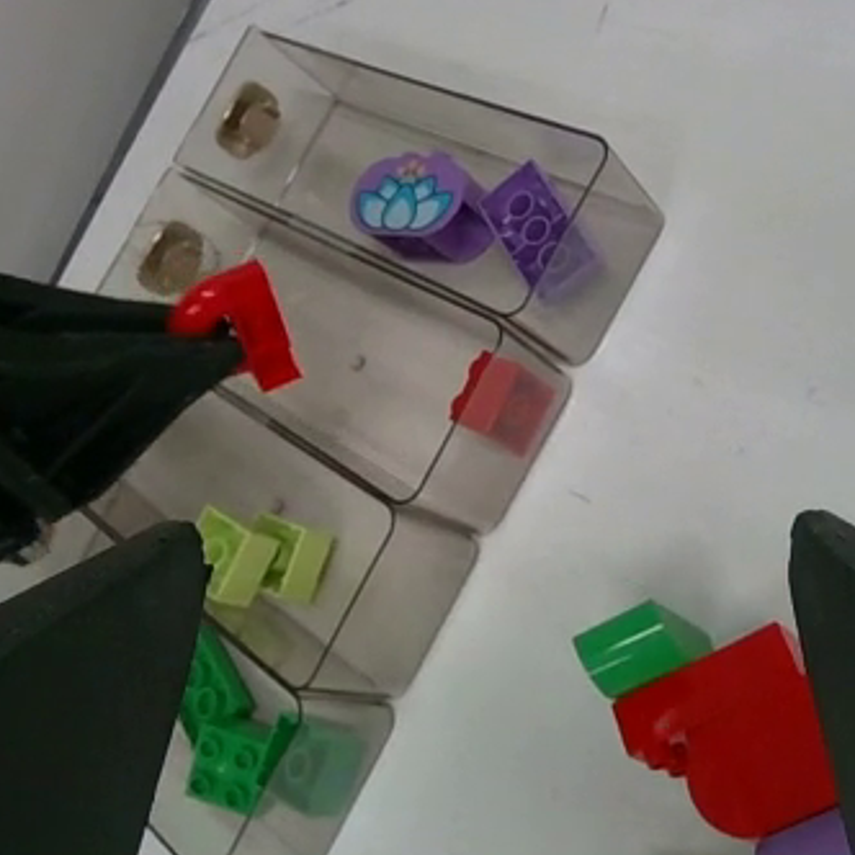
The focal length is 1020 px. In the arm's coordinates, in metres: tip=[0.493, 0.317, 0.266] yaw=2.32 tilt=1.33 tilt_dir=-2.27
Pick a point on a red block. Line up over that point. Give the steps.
Red block: at (727, 722)
Going straight down, the gripper lands at: (840, 714)
Offset right in the picture ≈ -0.027 m
Offset up in the picture ≈ -0.005 m
Picture right, in the arm's axes = (cos(yaw), sin(yaw)) = (cos(2.32), sin(2.32)) = (-0.681, 0.732)
Picture up, in the arm's axes = (-sin(yaw), cos(yaw)) = (-0.732, -0.681)
Move = offset right * picture right + offset up * picture up = -0.027 * (-0.681, 0.732) + (-0.005) * (-0.732, -0.681) = (0.022, -0.016) m
Target = tip + move = (0.493, 0.317) + (0.022, -0.016) = (0.515, 0.301) m
Distance to move = sqrt(0.022^2 + (-0.016)^2) = 0.027 m
Already lined up (within 0.02 m)? 0.027 >= 0.02, so no
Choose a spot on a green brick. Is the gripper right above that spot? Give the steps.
Green brick: at (647, 642)
Going straight down, the gripper lands at: (840, 714)
Offset right in the picture ≈ -0.050 m
Offset up in the picture ≈ 0.022 m
Picture right, in the arm's axes = (cos(yaw), sin(yaw)) = (cos(2.32), sin(2.32)) = (-0.681, 0.732)
Picture up, in the arm's axes = (-sin(yaw), cos(yaw)) = (-0.732, -0.681)
Move = offset right * picture right + offset up * picture up = -0.050 * (-0.681, 0.732) + 0.022 * (-0.732, -0.681) = (0.018, -0.052) m
Target = tip + move = (0.493, 0.317) + (0.018, -0.052) = (0.511, 0.265) m
Distance to move = sqrt(0.018^2 + (-0.052)^2) = 0.055 m
Lined up (within 0.02 m)? 0.055 >= 0.02, so no
